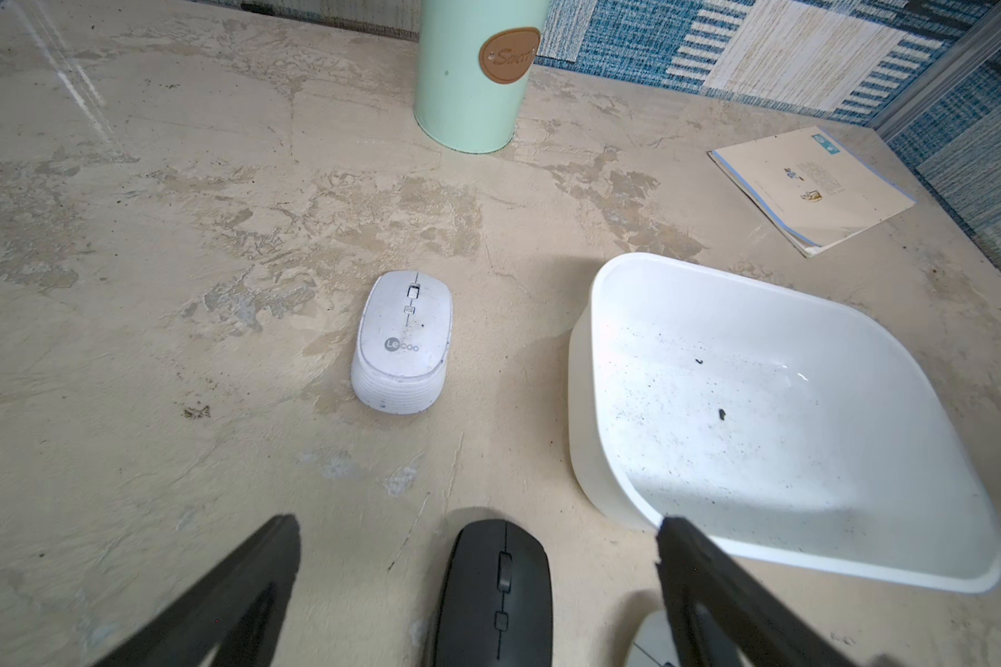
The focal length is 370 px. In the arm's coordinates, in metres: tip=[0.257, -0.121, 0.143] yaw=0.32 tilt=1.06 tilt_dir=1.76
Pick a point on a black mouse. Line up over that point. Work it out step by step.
Black mouse: pixel (494, 617)
Spot straight below the gripper: (430, 558)
Error right in the image ≈ 0.028 m
Error up in the image ≈ -0.023 m
Image right, in the arm's axes = (cos(yaw), sin(yaw)) = (cos(0.32), sin(0.32)) = (0.949, 0.315)
Image up, in the arm's axes = (-sin(yaw), cos(yaw)) = (-0.315, 0.949)
Move = error right · image right + error up · image up = 0.028 · (0.949, 0.315) + (-0.023) · (-0.315, 0.949) = (0.034, -0.013) m
Target = tip + move = (0.257, -0.121) + (0.034, -0.013) = (0.291, -0.134) m
Length of the move = √(0.034² + (-0.013)²) = 0.036 m
Lined up already (within 0.02 m)? 0.036 ≥ 0.02, so no
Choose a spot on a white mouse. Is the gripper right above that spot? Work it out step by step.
White mouse: pixel (404, 328)
Spot straight below the gripper: (430, 558)
Error right in the image ≈ -0.026 m
Error up in the image ≈ 0.112 m
Image right, in the arm's axes = (cos(yaw), sin(yaw)) = (cos(0.32), sin(0.32)) = (0.949, 0.315)
Image up, in the arm's axes = (-sin(yaw), cos(yaw)) = (-0.315, 0.949)
Move = error right · image right + error up · image up = -0.026 · (0.949, 0.315) + 0.112 · (-0.315, 0.949) = (-0.060, 0.098) m
Target = tip + move = (0.257, -0.121) + (-0.060, 0.098) = (0.197, -0.023) m
Length of the move = √((-0.060)² + 0.098²) = 0.115 m
Lined up (within 0.02 m)? 0.115 ≥ 0.02, so no
